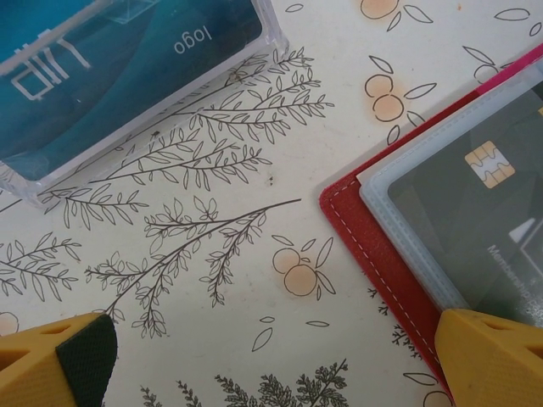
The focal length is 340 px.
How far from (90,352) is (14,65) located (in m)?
0.077

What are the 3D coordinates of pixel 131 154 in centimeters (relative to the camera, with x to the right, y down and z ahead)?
(-4.8, -1.7, 11.8)

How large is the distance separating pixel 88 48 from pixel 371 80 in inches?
3.35

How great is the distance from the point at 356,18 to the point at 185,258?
0.099 meters

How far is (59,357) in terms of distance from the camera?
7.2cm

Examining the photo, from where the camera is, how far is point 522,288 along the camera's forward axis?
88 millimetres

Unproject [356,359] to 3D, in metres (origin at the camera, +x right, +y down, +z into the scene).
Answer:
(0.027, 0.047, 0.100)

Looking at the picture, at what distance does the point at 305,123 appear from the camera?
11.0cm

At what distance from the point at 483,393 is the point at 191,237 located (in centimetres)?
8.9

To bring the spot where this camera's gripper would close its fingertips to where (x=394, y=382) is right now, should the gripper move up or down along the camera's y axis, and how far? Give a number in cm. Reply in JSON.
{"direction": "down", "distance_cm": 1.8}

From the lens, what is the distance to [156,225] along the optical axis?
0.114 metres

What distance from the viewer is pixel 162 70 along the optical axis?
0.103 m

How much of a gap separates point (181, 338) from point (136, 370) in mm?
19

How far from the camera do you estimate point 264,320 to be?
10.5 centimetres

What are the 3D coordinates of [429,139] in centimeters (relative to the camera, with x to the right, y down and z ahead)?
(4.8, -1.9, 9.9)

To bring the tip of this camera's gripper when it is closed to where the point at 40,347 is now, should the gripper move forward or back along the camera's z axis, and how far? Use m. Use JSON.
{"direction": "back", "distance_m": 0.022}

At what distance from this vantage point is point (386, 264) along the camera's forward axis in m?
0.098

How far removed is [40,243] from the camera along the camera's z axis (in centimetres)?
11.9

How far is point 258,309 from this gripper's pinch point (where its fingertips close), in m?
0.013

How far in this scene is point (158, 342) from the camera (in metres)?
0.109

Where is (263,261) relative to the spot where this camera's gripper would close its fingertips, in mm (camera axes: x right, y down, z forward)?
(-3, -16, 14)

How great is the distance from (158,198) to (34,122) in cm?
4.2
